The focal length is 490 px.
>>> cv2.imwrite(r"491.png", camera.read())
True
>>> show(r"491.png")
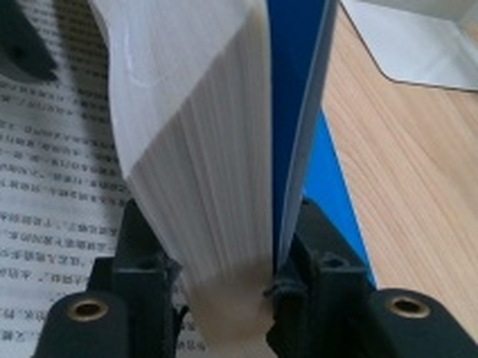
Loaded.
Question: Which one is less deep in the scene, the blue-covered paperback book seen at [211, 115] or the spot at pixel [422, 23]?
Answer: The blue-covered paperback book seen at [211, 115]

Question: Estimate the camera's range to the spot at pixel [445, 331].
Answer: 0.068 metres

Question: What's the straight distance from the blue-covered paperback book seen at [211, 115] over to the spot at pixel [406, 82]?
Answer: 0.312 metres

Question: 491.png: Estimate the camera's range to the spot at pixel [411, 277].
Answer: 0.249 metres

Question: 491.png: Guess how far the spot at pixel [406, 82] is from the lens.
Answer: 0.358 metres

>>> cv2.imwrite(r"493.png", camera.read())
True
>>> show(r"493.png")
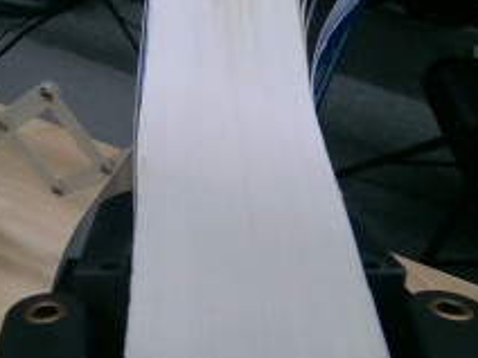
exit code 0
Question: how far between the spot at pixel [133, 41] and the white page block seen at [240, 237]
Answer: 1.618 metres

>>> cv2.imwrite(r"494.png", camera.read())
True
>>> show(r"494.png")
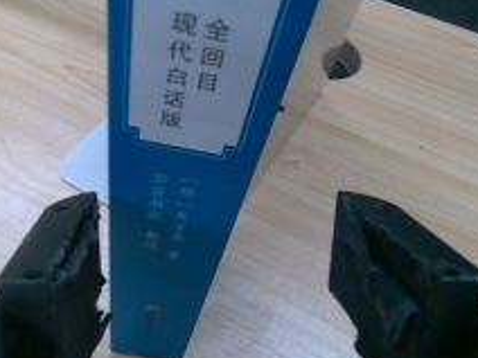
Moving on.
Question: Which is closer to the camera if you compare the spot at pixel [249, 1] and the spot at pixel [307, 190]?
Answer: The spot at pixel [249, 1]

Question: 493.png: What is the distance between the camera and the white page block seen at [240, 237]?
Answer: 0.080 metres

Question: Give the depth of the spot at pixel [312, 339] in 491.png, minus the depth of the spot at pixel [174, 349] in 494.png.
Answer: -0.091 metres

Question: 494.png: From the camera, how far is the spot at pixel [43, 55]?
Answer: 0.272 metres

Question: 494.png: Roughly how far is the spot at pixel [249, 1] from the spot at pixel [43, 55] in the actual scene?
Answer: 0.240 metres

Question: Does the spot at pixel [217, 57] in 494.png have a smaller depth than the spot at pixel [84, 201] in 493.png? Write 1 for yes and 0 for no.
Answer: 1

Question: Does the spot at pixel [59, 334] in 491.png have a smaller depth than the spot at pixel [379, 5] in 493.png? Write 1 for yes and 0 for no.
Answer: 1

